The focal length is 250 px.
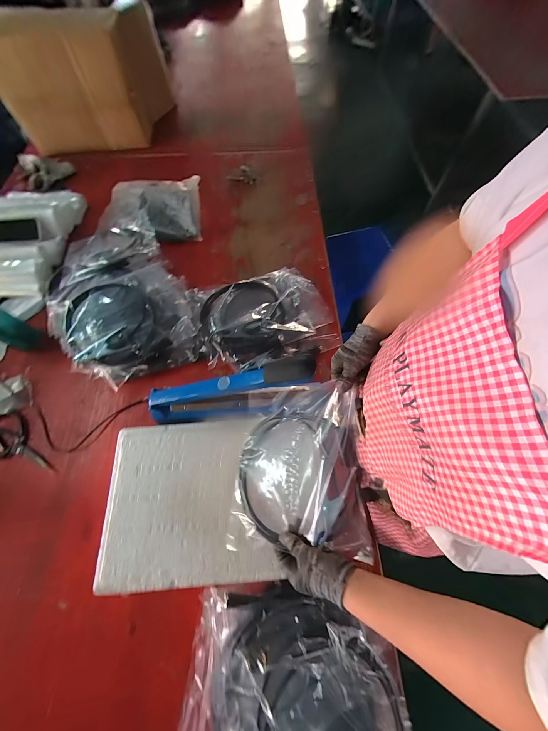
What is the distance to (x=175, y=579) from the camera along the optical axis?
0.444 metres

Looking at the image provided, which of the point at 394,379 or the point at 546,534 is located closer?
the point at 546,534

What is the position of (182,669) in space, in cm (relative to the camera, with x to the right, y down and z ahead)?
(-15.9, 52.9, 44.2)

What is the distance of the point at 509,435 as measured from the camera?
7.47 inches

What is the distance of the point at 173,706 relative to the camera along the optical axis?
42.4 centimetres

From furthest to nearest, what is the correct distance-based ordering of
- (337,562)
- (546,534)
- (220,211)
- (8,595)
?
(220,211)
(8,595)
(337,562)
(546,534)

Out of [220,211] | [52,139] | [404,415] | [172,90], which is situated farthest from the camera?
[172,90]

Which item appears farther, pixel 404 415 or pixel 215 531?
pixel 215 531

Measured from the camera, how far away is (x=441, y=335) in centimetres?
25.1

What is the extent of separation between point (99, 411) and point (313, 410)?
52.1 centimetres

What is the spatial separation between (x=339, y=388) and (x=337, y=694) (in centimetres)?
46.2

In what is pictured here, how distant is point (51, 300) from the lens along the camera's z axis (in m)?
0.731

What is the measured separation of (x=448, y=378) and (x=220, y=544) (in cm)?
46.1

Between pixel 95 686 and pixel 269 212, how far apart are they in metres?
1.194

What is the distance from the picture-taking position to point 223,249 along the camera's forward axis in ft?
2.725

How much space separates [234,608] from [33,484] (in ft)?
1.615

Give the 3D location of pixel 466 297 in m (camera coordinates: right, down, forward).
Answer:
(0.175, -0.061, 0.230)

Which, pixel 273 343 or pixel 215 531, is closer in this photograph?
pixel 215 531

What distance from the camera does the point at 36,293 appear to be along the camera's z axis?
0.755m

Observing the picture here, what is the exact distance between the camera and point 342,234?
1.103 meters

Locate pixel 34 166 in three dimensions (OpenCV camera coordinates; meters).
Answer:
(-0.930, -0.774, 0.988)

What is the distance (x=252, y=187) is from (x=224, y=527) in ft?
3.505

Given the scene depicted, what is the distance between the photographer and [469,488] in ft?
0.704
